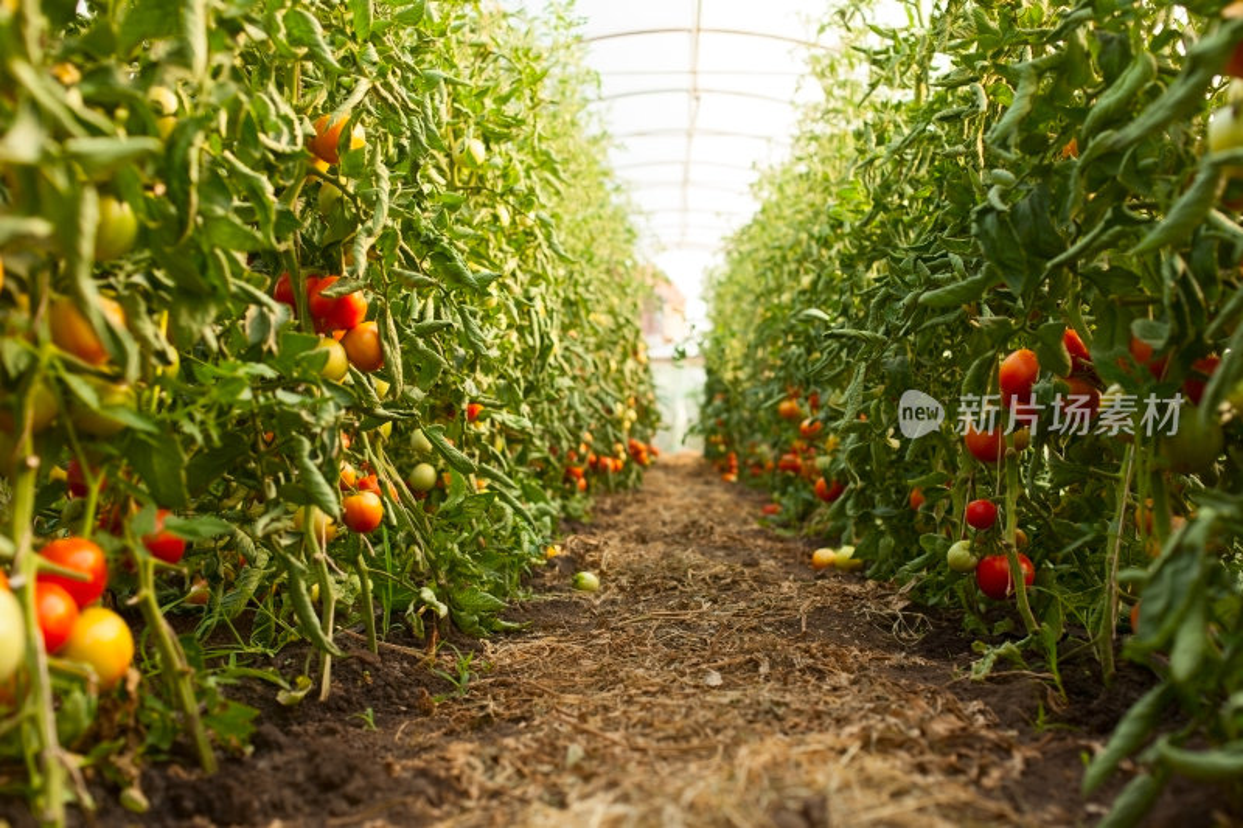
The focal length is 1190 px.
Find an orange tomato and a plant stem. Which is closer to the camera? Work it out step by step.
Orange tomato: at (101, 645), depth ≈ 102.2 cm
Plant stem: at (1113, 575), depth ≈ 127.0 cm
Comparison: 102.2 < 127.0
Answer: orange tomato
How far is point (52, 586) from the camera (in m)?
1.02
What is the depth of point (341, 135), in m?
1.33
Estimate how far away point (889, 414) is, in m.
1.80
